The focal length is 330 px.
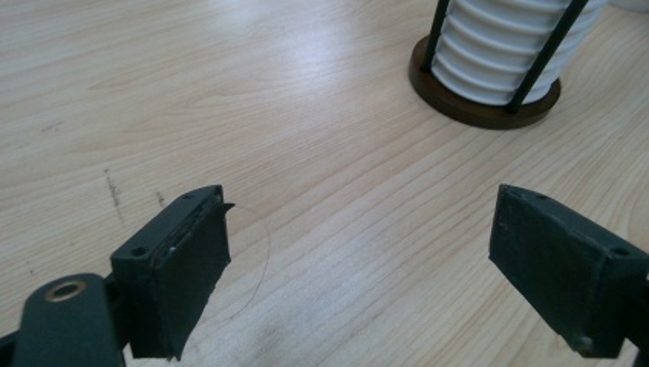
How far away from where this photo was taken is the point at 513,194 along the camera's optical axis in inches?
3.45

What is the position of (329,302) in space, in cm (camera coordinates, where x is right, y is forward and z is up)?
(0.2, 15.3, -5.4)

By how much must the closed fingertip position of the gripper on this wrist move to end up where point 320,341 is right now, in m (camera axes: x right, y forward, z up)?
(-0.011, 0.029, -0.061)

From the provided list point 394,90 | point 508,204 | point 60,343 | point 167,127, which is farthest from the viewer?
point 394,90

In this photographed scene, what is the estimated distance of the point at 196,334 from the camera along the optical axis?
0.143m

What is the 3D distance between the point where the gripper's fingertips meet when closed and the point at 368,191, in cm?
7.7

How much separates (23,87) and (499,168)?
323 mm

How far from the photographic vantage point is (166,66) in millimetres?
249

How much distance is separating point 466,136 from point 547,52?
62mm

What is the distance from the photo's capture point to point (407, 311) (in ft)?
0.496

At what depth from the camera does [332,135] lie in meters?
0.213

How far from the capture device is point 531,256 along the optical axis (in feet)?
0.263

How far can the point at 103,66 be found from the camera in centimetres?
24.7

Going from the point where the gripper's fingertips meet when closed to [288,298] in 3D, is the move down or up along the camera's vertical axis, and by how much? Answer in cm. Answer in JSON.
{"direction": "down", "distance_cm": 4.6}

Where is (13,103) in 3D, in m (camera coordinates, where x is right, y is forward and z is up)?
(-0.208, 0.221, 0.054)

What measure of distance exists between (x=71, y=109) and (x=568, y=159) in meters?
0.325

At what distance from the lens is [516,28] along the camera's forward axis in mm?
177

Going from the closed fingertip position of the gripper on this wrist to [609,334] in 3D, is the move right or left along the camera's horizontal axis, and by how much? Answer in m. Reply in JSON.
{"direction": "right", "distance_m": 0.046}

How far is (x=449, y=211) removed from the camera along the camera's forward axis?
18.3cm

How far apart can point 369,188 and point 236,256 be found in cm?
8.1

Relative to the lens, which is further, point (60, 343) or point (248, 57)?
point (248, 57)

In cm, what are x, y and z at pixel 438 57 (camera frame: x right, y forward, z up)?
(7.6, 22.1, 8.5)

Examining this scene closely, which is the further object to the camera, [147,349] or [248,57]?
[248,57]

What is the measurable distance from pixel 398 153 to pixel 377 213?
46mm

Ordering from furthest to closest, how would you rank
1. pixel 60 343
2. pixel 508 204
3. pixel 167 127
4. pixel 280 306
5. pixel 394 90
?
pixel 394 90 > pixel 167 127 > pixel 280 306 > pixel 508 204 > pixel 60 343

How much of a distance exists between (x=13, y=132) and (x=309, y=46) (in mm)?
209

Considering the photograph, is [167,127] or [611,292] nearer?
[611,292]
